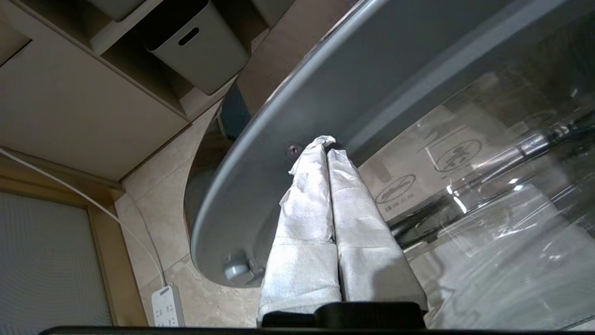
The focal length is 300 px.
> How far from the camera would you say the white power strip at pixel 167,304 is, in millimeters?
roughly 1029 millimeters
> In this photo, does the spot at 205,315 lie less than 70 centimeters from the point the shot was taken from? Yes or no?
no
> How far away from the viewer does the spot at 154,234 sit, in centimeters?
roughly 116.2 centimeters
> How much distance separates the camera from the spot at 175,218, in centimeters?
roughly 114.2 centimeters
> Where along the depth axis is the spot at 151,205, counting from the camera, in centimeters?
roughly 121.0 centimeters
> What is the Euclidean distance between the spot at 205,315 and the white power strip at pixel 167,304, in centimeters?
roughly 15.5 centimeters
